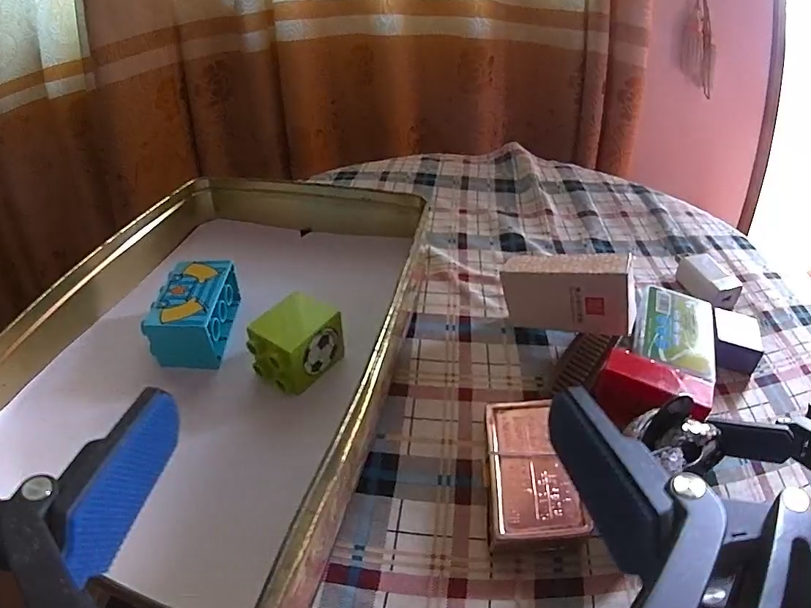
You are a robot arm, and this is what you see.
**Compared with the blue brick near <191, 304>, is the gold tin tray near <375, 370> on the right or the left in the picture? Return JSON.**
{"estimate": "right"}

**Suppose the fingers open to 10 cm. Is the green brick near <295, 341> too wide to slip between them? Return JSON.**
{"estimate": false}

